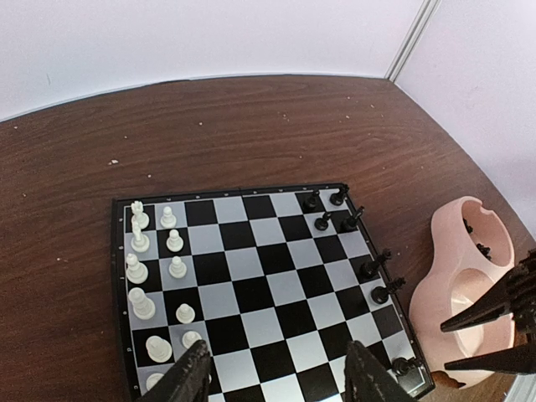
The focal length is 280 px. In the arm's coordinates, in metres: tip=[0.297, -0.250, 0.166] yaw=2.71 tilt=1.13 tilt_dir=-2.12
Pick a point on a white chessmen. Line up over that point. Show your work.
White chessmen: pixel (144, 309)
Going straight down, the gripper lands at: (236, 380)
Error right in the image ≈ -0.080 m
Error up in the image ≈ 0.046 m
Image right, in the arm's axes = (cos(yaw), sin(yaw)) = (cos(2.71), sin(2.71)) = (-0.908, 0.418)
Image up, in the arm's axes = (-sin(yaw), cos(yaw)) = (-0.418, -0.908)
Move = error right × image right + error up × image up = -0.080 × (-0.908, 0.418) + 0.046 × (-0.418, -0.908) = (0.053, -0.075) m
New position = tip + move = (0.297, -0.250) + (0.053, -0.075) = (0.350, -0.325) m
Distance to move = √(0.053² + (-0.075)²) = 0.092 m
Lined up to begin with (within 0.02 m)? 0.092 ≥ 0.02, so no
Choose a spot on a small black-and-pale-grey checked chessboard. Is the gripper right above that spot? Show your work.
Small black-and-pale-grey checked chessboard: pixel (274, 286)
Going straight down, the gripper lands at: (236, 380)
Error right in the image ≈ 0.029 m
Error up in the image ≈ 0.089 m
Image right, in the arm's axes = (cos(yaw), sin(yaw)) = (cos(2.71), sin(2.71)) = (-0.908, 0.418)
Image up, in the arm's axes = (-sin(yaw), cos(yaw)) = (-0.418, -0.908)
Move = error right × image right + error up × image up = 0.029 × (-0.908, 0.418) + 0.089 × (-0.418, -0.908) = (-0.064, -0.069) m
New position = tip + move = (0.297, -0.250) + (-0.064, -0.069) = (0.233, -0.319) m
Distance to move = √((-0.064)² + (-0.069)²) = 0.094 m
Lined up (within 0.02 m)? 0.094 ≥ 0.02, so no
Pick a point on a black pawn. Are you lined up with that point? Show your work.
Black pawn: pixel (322, 222)
Going straight down, the gripper lands at: (236, 380)
Error right in the image ≈ 0.082 m
Error up in the image ≈ 0.168 m
Image right, in the arm's axes = (cos(yaw), sin(yaw)) = (cos(2.71), sin(2.71)) = (-0.908, 0.418)
Image up, in the arm's axes = (-sin(yaw), cos(yaw)) = (-0.418, -0.908)
Move = error right × image right + error up × image up = 0.082 × (-0.908, 0.418) + 0.168 × (-0.418, -0.908) = (-0.145, -0.118) m
New position = tip + move = (0.297, -0.250) + (-0.145, -0.118) = (0.152, -0.368) m
Distance to move = √((-0.145)² + (-0.118)²) = 0.187 m
Lined up (within 0.02 m)? 0.187 ≥ 0.02, so no
